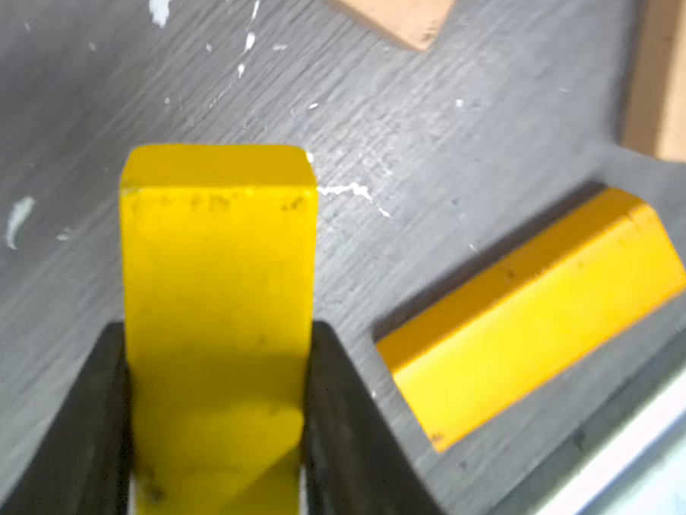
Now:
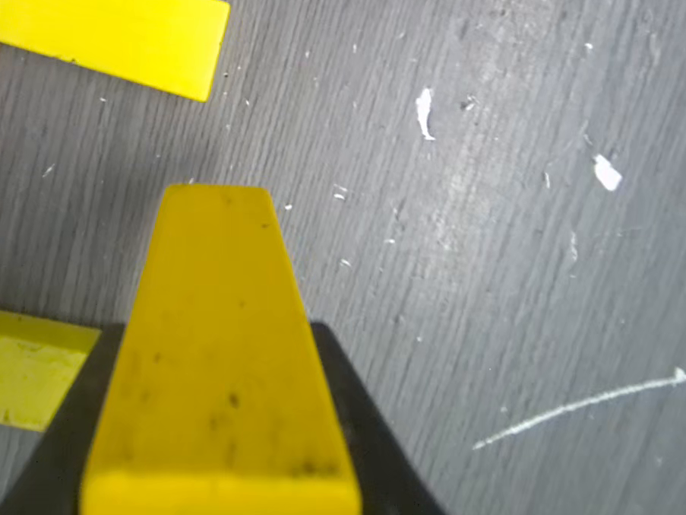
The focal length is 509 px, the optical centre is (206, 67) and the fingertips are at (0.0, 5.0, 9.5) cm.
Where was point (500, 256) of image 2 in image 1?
[24, 388]
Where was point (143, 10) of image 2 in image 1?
out of view
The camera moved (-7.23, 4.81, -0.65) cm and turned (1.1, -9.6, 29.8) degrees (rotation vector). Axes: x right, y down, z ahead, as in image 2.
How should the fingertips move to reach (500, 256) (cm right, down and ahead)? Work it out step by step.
Same point in image 1: (24, 388)
Lens distortion: small
With the camera's turn undone = (24, 388) rotated by (-1.1, 9.6, -29.8) degrees = (292, 422)
Disparity in x = 292 − 500 = -208 px
Pixels from centre = 292 − 206 = 86 px
Depth = (focal length × move right − pixels from centre × move ahead) / disparity = (509 × (-7.23) − 86 × (-0.65)) / (-208) = (-3680.07 − (-55.9)) / (-208) = -3624.17 / (-208) = 17.4 cm
Right of the camera ≈ 10.0 cm
Down from the camera ≈ 6.1 cm
Offset = (right, down, depth) − fingertips = (10.0, 6.1, 17.4) − (0.0, 5.0, 9.5) = (10.0, 1.1, 7.9) cm
Between the fingers? no
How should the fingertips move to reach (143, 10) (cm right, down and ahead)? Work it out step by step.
Same point in image 1: out of view, so can't triangulate
Estimated depth ≈ 15.2 cm
Right of the camera = (x − centre x) × depth / focal length = (143 − 206) × 15.2 / 509 = -1.9 cm
Down from the camera = (y − centre y) × depth / focal length = (10 − 67) × 15.2 / 509 = -1.7 cm
Offset = (right, down, depth) − fingertips = (-1.9, -1.7, 15.2) − (0.0, 5.0, 9.5) = (-1.9, -6.7, 5.7) cm
Between the fingers? no
